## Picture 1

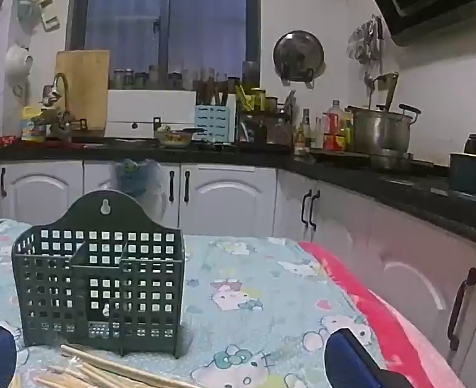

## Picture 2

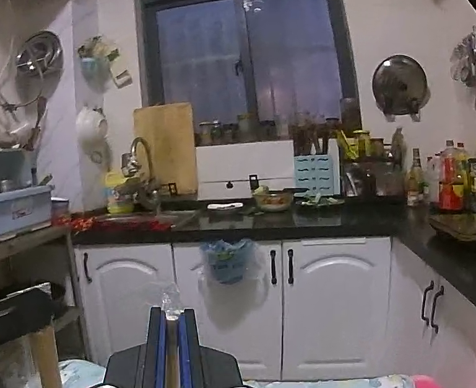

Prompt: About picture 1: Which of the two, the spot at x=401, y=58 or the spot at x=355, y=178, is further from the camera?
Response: The spot at x=401, y=58.

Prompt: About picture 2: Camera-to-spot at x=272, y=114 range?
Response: 1989 mm.

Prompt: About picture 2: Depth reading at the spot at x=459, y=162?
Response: 1398 mm.

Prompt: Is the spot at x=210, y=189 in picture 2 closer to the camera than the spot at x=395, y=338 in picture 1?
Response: No.

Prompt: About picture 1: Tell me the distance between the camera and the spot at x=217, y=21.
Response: 2173 mm.

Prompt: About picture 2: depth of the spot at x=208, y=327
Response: 1425 mm.

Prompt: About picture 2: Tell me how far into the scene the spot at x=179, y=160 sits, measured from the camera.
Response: 1918 mm.

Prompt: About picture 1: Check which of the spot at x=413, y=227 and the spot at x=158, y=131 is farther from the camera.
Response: The spot at x=158, y=131.

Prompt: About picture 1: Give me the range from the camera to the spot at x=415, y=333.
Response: 449 mm.

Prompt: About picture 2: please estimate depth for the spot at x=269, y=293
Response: 1374 mm.

